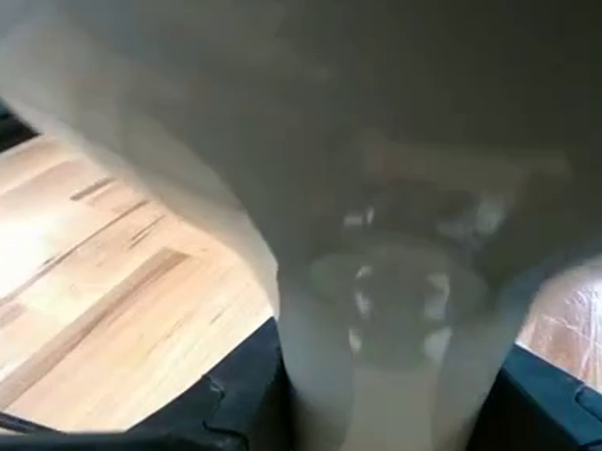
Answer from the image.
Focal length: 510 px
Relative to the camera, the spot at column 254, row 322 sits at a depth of 9.8 inches.
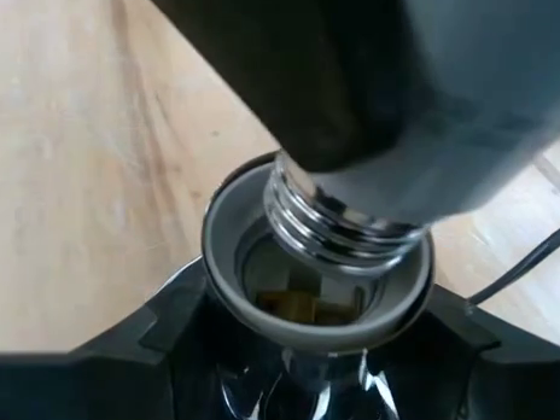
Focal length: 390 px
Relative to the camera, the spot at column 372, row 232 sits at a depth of 2.5 inches.
